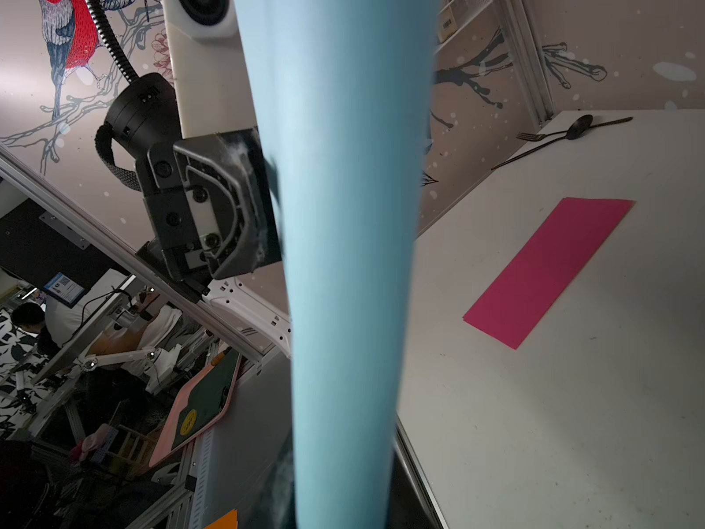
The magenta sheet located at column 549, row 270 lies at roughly 51 cm from the camera.
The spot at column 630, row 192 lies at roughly 52 cm from the camera.
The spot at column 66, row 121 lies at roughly 55 cm from the camera.
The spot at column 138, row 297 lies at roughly 84 cm from the camera.
